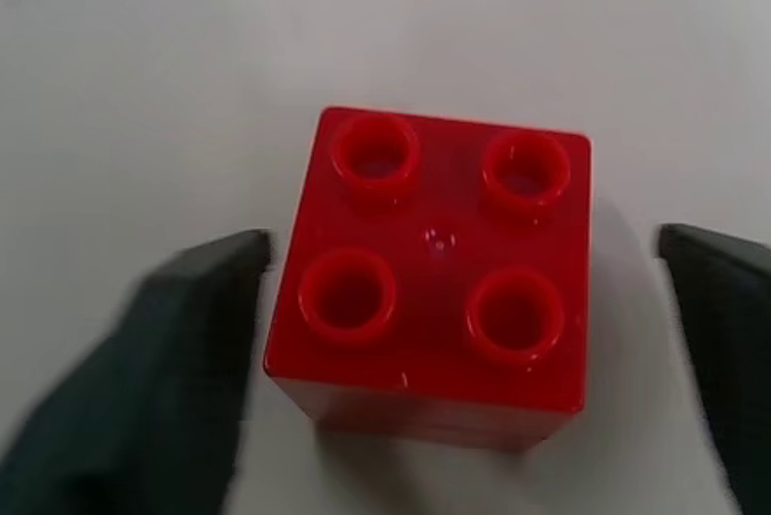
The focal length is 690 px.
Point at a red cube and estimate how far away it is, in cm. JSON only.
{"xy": [436, 276], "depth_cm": 8.0}
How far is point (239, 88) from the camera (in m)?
0.130
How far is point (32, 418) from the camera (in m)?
0.062
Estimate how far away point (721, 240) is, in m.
0.094
